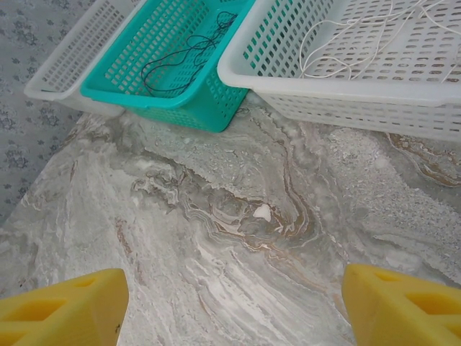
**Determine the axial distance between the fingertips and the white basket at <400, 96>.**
The white basket at <400, 96>: 11.3 cm.

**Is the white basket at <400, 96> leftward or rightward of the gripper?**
It's right for the white basket at <400, 96>.

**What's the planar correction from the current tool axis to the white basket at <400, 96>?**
You'd move 10.8 cm right and 4.0 cm up.

